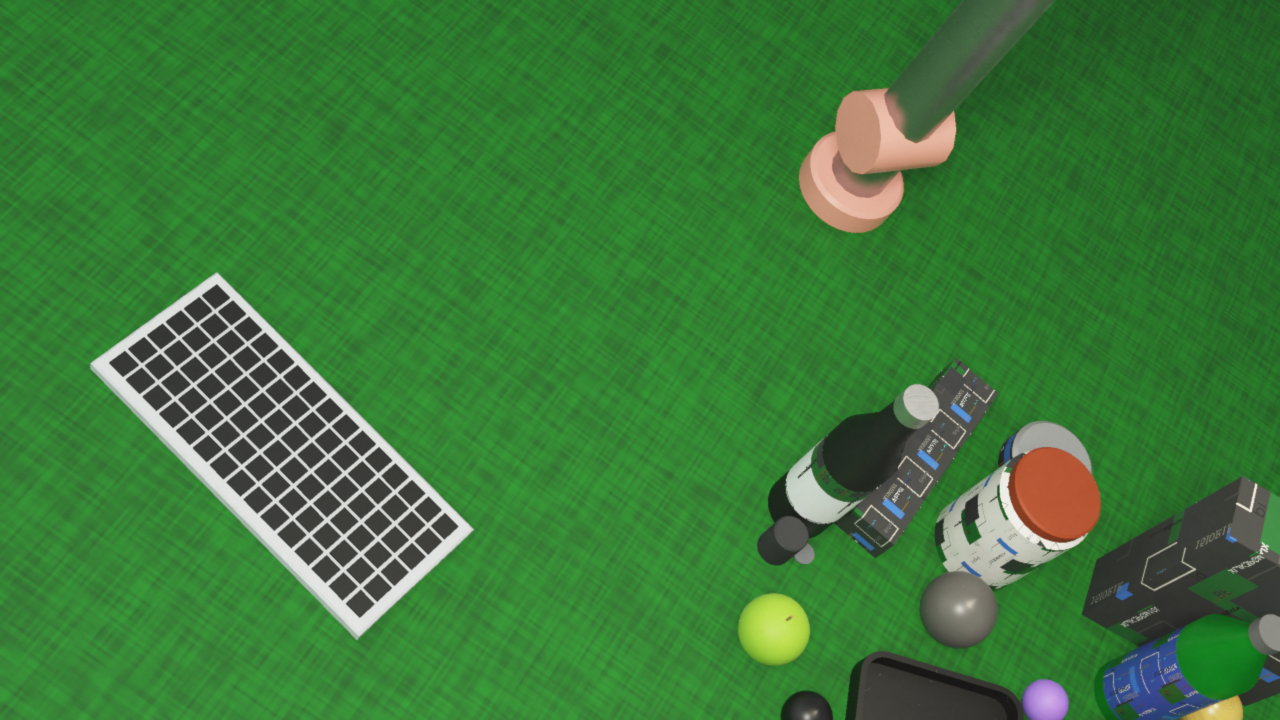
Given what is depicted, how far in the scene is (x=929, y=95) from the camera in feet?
4.648

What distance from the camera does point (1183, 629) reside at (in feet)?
4.446

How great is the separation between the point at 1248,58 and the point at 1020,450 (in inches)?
27.30

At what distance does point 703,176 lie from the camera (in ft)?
5.099

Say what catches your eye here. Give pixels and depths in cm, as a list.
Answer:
- bottle (1187,669): 133.1 cm
- jar (1019,517): 134.3 cm

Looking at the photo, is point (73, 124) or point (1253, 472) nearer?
point (73, 124)

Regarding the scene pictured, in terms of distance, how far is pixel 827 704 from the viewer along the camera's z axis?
4.313 ft

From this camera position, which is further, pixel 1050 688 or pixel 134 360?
pixel 1050 688

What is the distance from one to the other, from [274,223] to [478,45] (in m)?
0.286

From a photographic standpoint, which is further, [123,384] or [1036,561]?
[1036,561]

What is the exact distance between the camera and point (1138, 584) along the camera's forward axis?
1402 millimetres

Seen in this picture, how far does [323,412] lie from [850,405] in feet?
1.608

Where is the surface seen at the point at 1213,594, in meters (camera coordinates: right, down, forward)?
(0.487, 0.199, 1.369)

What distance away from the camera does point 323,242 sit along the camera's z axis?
1.389 metres

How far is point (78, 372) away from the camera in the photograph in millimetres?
1269

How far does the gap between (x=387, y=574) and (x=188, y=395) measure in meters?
0.212

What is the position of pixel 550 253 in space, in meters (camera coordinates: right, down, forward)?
(-0.081, -0.096, 1.460)

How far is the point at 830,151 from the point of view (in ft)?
5.163
